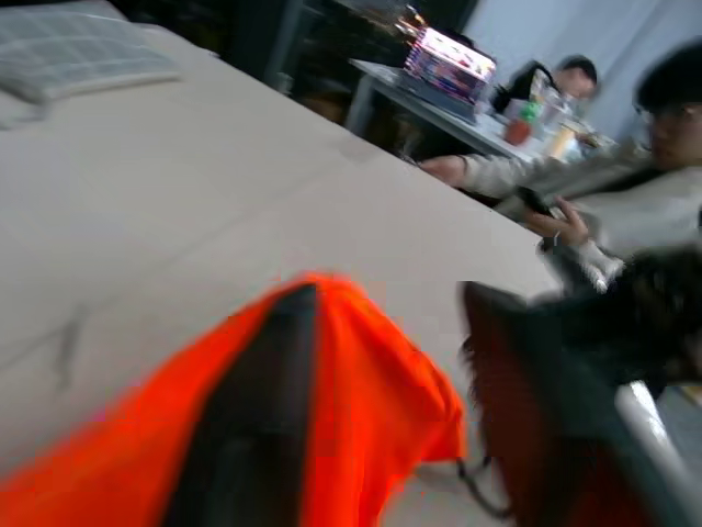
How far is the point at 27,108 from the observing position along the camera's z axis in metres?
0.35

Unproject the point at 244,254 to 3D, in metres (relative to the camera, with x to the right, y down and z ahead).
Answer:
(-0.078, -0.008, 0.315)

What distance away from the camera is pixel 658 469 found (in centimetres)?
6.4

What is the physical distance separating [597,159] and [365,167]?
66.9cm

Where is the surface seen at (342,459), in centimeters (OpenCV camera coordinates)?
(-0.3, 5.8, 12.8)

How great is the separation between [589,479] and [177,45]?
756 millimetres

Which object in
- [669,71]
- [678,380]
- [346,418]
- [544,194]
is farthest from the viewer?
[544,194]

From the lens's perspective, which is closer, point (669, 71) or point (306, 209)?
point (306, 209)

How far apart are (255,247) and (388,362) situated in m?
0.21

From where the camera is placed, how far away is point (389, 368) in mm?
141

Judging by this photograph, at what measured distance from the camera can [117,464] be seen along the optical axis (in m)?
0.17

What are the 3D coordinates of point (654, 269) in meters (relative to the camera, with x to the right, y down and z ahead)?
(0.127, 0.002, 0.179)

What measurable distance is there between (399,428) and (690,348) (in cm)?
12.1

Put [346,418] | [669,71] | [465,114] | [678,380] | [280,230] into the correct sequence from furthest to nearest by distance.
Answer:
[465,114] > [669,71] > [280,230] > [678,380] > [346,418]

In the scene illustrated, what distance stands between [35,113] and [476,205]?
0.53m

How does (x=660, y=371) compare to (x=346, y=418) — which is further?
(x=660, y=371)

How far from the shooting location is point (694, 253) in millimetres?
167

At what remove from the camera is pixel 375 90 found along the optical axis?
1401 millimetres

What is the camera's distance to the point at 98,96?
1.369ft

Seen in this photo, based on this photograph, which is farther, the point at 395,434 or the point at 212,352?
the point at 212,352

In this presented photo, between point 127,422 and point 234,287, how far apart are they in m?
0.12

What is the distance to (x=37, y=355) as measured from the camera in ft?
0.64

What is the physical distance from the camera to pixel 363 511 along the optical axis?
130mm
